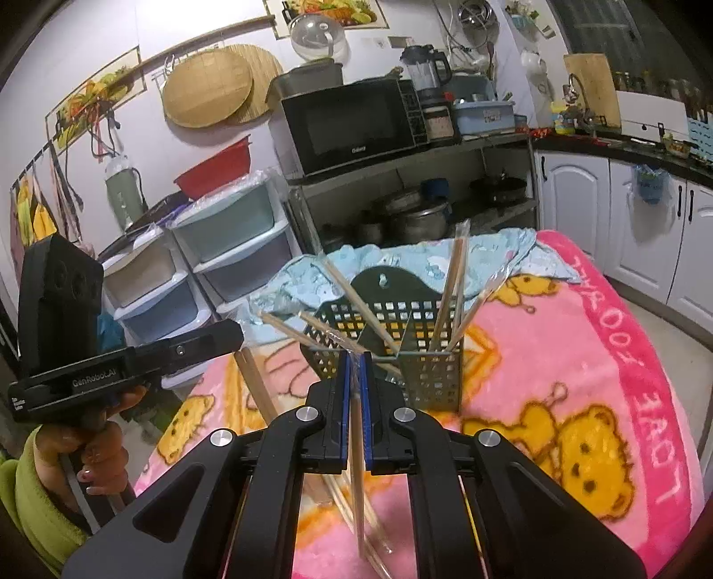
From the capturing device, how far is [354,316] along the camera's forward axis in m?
0.345

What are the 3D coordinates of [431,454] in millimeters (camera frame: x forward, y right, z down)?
(60, 20, 42)

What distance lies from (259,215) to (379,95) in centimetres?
54.0

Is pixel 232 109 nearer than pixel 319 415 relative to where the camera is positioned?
No

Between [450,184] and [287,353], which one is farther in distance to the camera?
[450,184]

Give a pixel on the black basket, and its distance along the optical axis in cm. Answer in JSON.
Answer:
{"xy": [419, 356], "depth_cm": 24.9}

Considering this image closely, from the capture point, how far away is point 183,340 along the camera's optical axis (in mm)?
128

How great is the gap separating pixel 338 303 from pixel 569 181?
131.2 cm

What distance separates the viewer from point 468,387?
30.8 centimetres

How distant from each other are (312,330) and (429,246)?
1.445ft

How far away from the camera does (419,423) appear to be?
0.240ft

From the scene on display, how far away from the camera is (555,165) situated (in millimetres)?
946

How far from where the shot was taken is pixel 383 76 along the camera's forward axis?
2.343 feet

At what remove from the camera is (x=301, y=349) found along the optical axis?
30.3cm

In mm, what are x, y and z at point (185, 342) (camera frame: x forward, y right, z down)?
(128, -93, 27)

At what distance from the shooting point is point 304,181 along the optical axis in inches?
32.16

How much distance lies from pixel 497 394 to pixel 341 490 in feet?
0.694

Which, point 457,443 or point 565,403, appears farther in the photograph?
point 565,403
